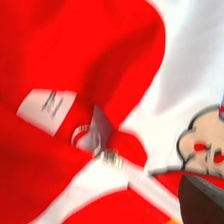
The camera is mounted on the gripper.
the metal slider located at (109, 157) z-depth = 22.4 centimetres
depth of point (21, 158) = 19.1 centimetres
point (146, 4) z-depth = 22.4 centimetres
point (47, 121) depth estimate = 20.6 centimetres
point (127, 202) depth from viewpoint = 23.3 centimetres
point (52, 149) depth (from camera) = 20.0 centimetres
